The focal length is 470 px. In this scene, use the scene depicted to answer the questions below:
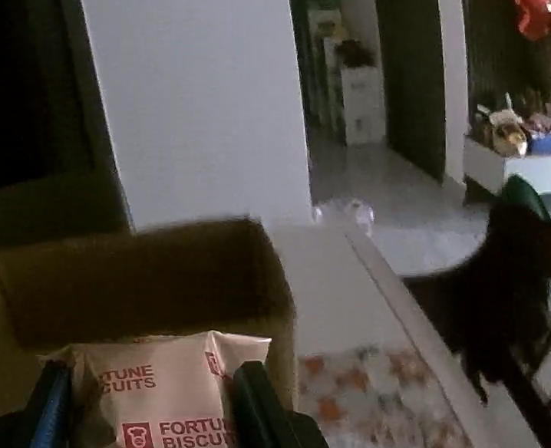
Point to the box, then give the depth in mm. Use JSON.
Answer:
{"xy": [146, 286], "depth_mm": 389}

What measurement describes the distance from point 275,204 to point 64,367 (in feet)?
4.76

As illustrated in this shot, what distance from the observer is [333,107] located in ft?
12.12

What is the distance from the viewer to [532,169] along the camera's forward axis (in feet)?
6.78

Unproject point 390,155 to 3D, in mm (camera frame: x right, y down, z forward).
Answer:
(873, -503, 3439)

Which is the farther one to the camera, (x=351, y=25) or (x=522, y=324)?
(x=351, y=25)

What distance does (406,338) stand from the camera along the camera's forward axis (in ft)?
1.52

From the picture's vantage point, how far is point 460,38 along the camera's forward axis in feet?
7.41

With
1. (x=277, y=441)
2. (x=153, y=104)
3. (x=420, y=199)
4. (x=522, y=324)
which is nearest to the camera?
(x=277, y=441)

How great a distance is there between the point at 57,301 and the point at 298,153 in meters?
1.19

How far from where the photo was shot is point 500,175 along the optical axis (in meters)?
2.10

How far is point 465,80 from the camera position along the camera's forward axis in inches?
91.12

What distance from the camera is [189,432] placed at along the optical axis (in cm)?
9.9

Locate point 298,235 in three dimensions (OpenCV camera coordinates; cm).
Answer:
(3.4, 1.7, 68.9)

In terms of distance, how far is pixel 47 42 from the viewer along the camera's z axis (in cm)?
131.9

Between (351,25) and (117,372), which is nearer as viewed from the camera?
(117,372)

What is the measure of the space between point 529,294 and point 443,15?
7.398 ft

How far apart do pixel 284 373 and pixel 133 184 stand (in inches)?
49.52
